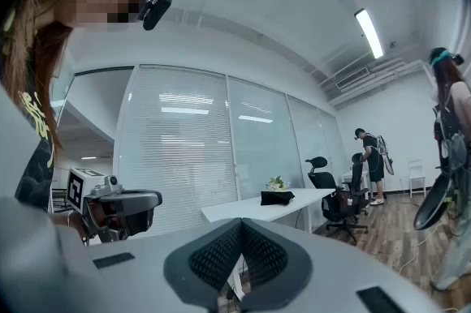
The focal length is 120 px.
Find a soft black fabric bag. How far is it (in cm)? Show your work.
Location: (276, 197)
Edges: (261, 198), (294, 197)
Span in the image = √((294 - 261)² + (198 - 197)²) = 33 px
Actual span ≈ 27.1 cm
Depth = focal length · actual span / span in the image = 120 · 27.1 / 33 = 98.5 cm
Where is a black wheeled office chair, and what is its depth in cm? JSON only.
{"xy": [334, 209], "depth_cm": 124.6}
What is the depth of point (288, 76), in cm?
220.8
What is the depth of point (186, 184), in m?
1.013
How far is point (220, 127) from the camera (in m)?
1.284
